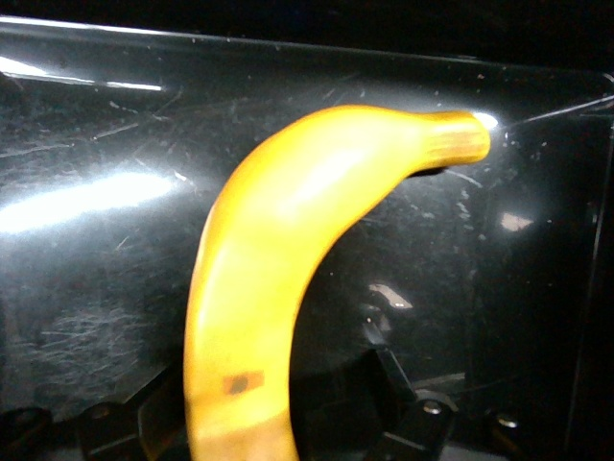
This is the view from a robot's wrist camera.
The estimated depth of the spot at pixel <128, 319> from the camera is 14.3 cm.
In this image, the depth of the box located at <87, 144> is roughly 13.5 cm.
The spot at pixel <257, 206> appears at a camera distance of 10.4 cm.
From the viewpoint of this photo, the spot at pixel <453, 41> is 12.8 cm away.
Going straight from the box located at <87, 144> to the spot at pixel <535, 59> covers 16.7 cm.
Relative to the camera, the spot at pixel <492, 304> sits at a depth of 14.8 cm.
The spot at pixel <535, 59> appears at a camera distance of 13.5 cm.
